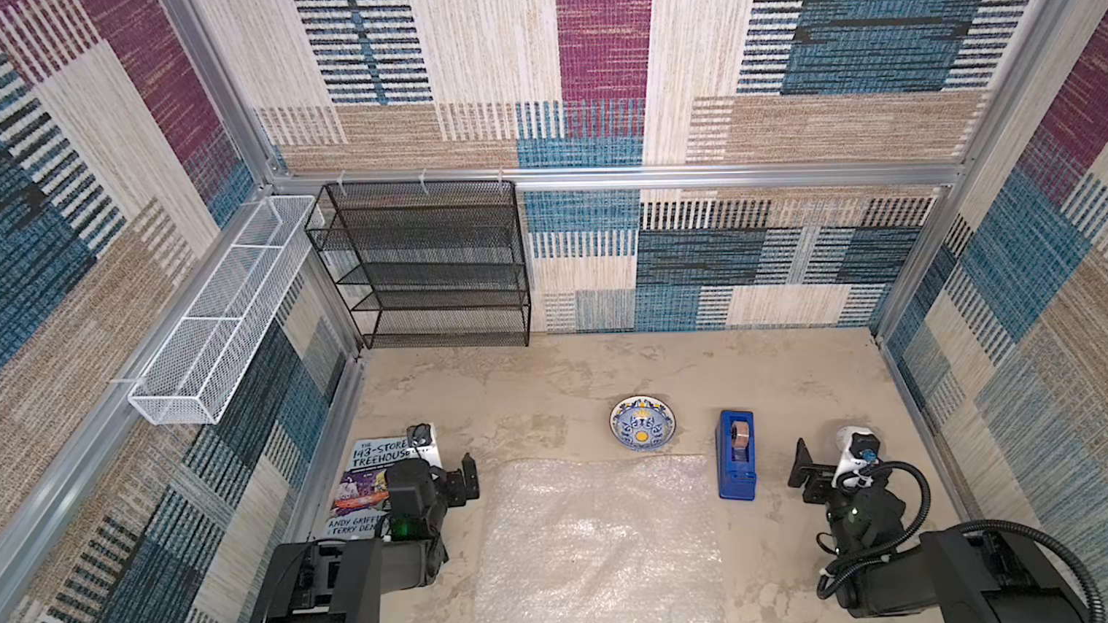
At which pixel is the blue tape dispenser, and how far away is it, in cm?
(735, 438), 97.7 cm
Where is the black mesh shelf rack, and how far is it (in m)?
(438, 264), 1.128 m
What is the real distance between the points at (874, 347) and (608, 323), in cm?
59.0
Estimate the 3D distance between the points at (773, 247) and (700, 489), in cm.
51.4
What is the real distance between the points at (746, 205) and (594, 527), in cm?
65.1
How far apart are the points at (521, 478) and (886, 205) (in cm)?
84.7
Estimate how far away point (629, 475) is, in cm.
100.2
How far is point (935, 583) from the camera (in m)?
0.53
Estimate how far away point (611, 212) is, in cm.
104.3
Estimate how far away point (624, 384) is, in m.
1.15
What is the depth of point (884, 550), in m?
0.68
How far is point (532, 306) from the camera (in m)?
1.18
